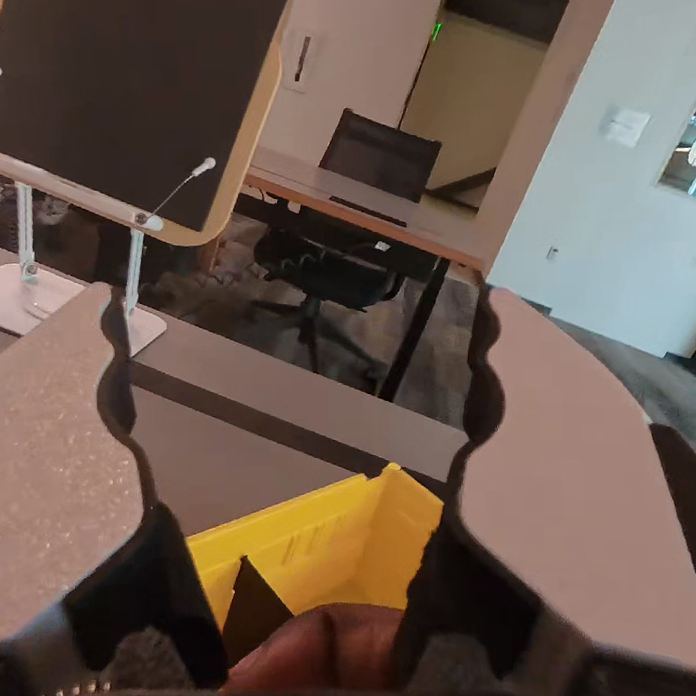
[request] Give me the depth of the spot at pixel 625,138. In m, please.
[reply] 4.423 m
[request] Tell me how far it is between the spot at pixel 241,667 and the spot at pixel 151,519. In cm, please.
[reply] 21.9 cm
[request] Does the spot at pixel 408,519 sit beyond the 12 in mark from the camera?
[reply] Yes
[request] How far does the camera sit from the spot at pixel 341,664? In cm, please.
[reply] 23.3 cm
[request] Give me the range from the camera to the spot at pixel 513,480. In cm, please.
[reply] 8.2 cm
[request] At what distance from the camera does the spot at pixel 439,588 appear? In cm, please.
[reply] 8.2 cm
